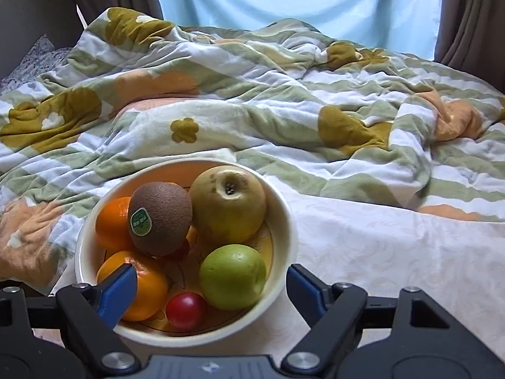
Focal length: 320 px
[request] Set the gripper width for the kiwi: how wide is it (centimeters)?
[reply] 5
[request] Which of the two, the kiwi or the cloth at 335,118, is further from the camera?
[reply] cloth
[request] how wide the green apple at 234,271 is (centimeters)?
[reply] 5
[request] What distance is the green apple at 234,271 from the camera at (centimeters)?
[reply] 22
